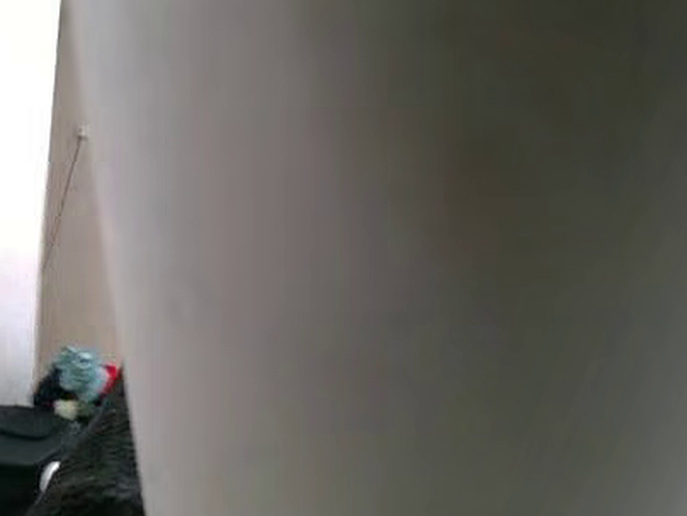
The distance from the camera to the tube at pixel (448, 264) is 5.5 cm.
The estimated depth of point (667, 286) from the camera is 5.6 cm.
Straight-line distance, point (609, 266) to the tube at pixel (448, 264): 1.3 cm.
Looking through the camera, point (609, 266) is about 5.6 cm away.
